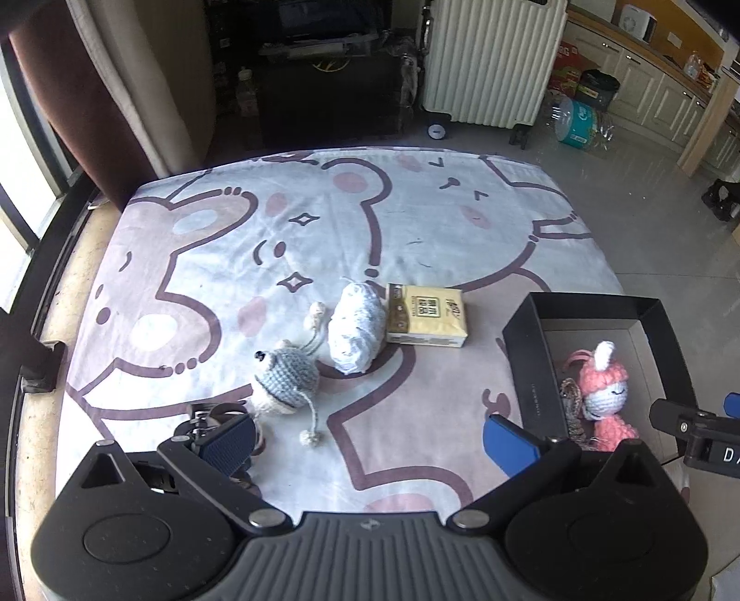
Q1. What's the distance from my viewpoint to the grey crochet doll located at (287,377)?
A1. Along the camera's viewing axis, the grey crochet doll located at (287,377) is 25.3 centimeters out.

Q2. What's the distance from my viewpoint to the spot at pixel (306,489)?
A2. Along the camera's viewing axis, the spot at pixel (306,489) is 25.6 centimeters out.

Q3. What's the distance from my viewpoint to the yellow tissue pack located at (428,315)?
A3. Along the camera's viewing axis, the yellow tissue pack located at (428,315) is 31.0 centimeters out.

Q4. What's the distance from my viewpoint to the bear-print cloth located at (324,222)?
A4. Along the camera's viewing axis, the bear-print cloth located at (324,222) is 40.0 centimeters out.

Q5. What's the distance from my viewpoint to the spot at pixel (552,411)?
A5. Along the camera's viewing axis, the spot at pixel (552,411) is 24.2 centimeters out.

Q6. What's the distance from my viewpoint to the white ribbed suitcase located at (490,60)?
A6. Along the camera's viewing axis, the white ribbed suitcase located at (490,60) is 62.4 centimeters out.

